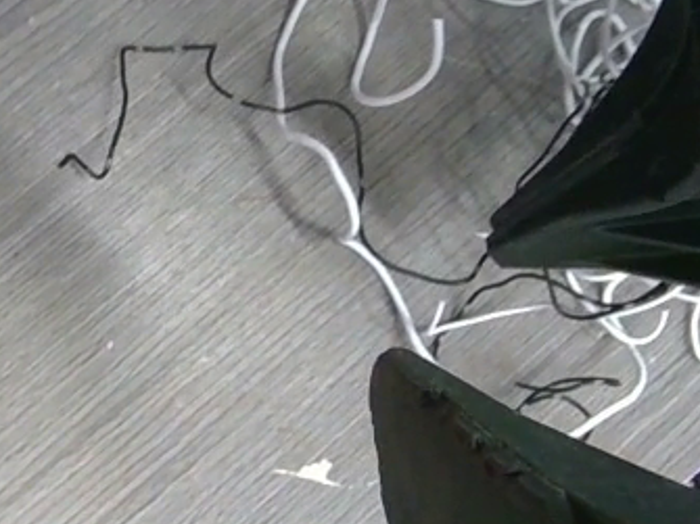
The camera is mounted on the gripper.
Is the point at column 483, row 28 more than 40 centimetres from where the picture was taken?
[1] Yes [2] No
2
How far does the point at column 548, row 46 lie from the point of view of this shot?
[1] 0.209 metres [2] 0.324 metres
2
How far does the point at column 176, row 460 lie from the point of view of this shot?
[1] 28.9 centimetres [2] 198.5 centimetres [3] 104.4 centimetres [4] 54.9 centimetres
1
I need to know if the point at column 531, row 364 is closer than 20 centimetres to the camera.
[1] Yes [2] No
2
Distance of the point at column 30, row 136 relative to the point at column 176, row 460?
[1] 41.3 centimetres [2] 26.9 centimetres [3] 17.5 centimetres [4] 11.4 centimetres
4
